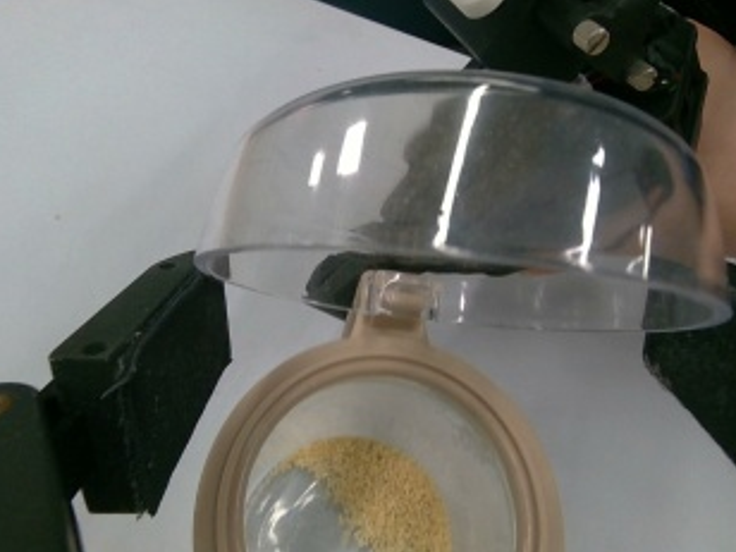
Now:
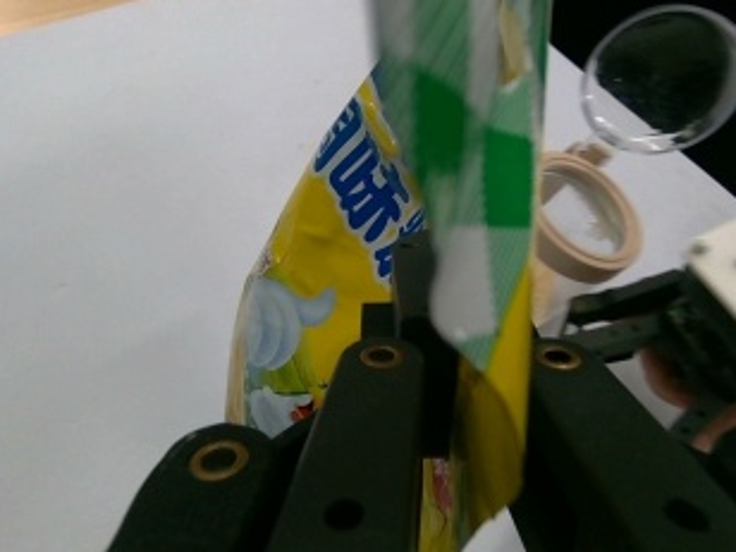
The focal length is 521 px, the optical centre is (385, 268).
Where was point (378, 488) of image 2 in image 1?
on the gripper
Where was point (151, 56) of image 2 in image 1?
out of view
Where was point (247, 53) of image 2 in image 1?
out of view
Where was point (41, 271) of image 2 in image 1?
out of view
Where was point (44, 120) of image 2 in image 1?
out of view
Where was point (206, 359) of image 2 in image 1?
out of view
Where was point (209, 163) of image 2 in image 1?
out of view
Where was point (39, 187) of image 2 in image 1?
out of view
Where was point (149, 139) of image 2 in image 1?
out of view
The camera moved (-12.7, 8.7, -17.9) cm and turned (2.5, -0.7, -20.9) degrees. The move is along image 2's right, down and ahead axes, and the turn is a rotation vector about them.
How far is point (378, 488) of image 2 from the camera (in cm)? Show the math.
Same point in image 1: it moves with the camera, so can't triangulate
Depth by eye ≈ 5.3 cm
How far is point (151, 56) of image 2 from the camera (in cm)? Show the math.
Same point in image 1: out of view, so can't triangulate
Depth by eye ≈ 35.0 cm
